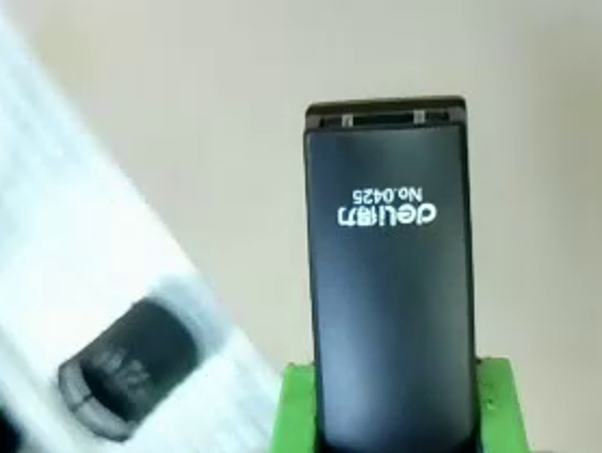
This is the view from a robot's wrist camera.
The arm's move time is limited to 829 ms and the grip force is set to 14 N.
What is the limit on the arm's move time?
The move time limit is 829 ms.
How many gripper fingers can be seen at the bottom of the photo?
Two gripper fingers can be seen.
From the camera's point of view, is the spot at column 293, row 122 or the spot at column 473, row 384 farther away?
the spot at column 293, row 122
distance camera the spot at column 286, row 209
38.2cm
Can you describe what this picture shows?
A black Deli stapler with upside-down white lettering sits between two green gripper fingers above a beige surface, with a blurry white area and a dark cylindrical object to the left.
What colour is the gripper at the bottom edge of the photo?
The gripper is green.
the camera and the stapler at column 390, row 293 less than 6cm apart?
no
